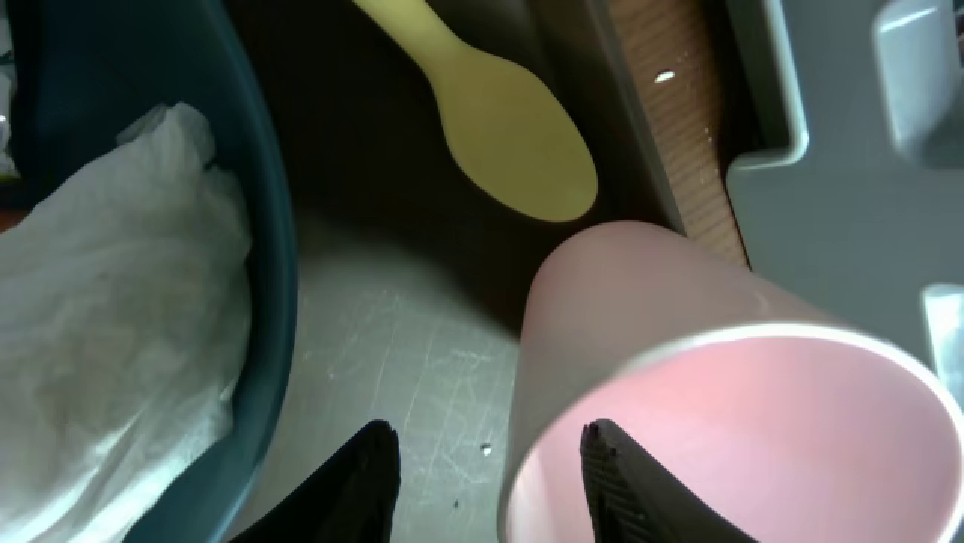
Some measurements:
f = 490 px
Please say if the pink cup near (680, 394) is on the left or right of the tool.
Right for the pink cup near (680, 394).

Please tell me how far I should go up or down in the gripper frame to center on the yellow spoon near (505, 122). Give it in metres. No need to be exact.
Move 0.05 metres up.

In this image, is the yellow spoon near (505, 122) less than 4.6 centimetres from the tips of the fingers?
No

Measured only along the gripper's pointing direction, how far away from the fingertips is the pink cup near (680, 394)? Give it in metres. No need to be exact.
The pink cup near (680, 394) is 0.04 metres ahead.

